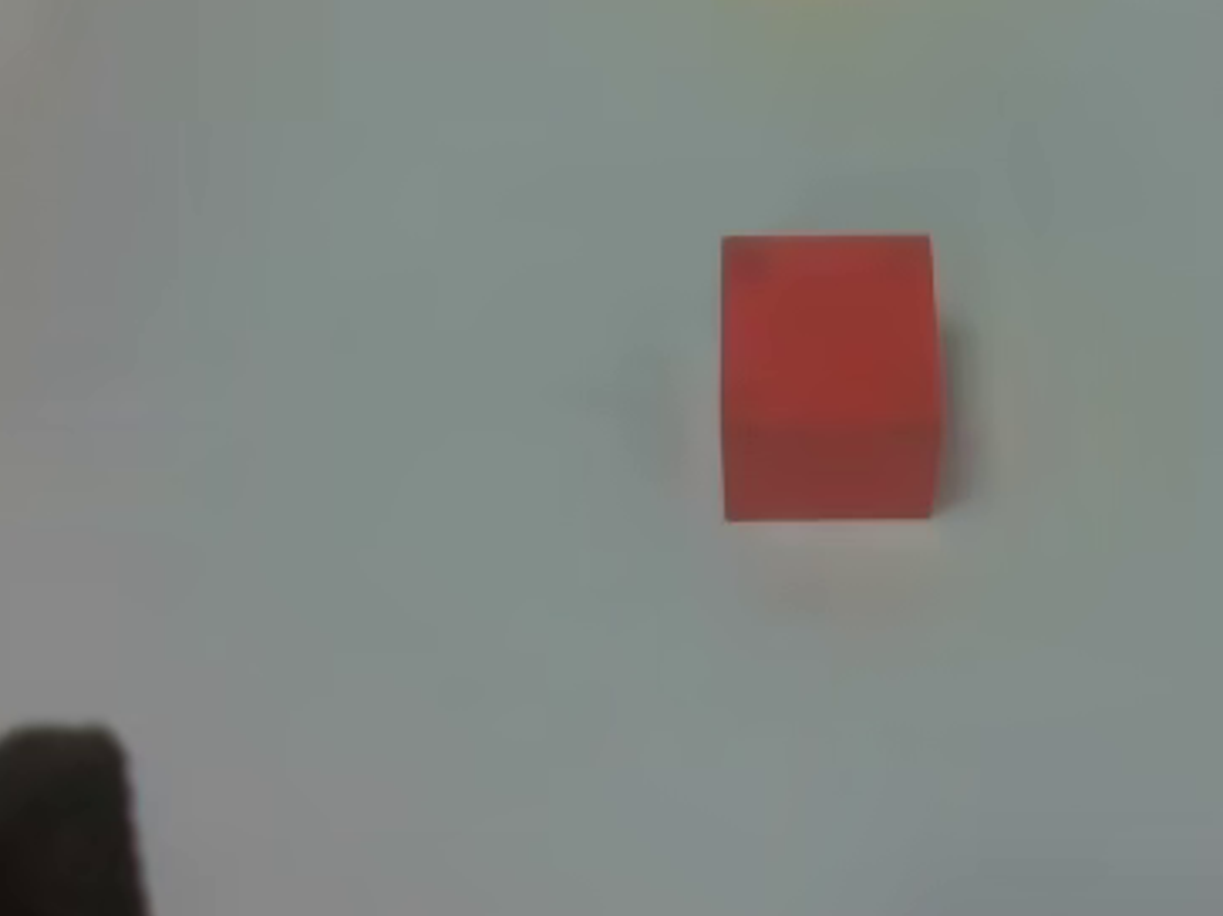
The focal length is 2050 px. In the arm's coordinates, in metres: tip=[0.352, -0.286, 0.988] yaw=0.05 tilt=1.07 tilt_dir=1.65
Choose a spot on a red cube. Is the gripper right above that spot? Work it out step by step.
Red cube: at (827, 375)
Spot straight below the gripper: below the image
Gap right in the image ≈ 0.005 m
Gap up in the image ≈ 0.163 m
Image right, in the arm's axes = (cos(yaw), sin(yaw)) = (cos(0.05), sin(0.05)) = (0.999, 0.050)
Image up, in the arm's axes = (-sin(yaw), cos(yaw)) = (-0.050, 0.999)
Move = gap right · image right + gap up · image up = 0.005 · (0.999, 0.050) + 0.163 · (-0.050, 0.999) = (-0.003, 0.163) m
New position = tip + move = (0.352, -0.286) + (-0.003, 0.163) = (0.349, -0.123) m
Length of the move = √((-0.003)² + 0.163²) = 0.163 m
Lined up (within 0.02 m)? 0.163 ≥ 0.02, so no
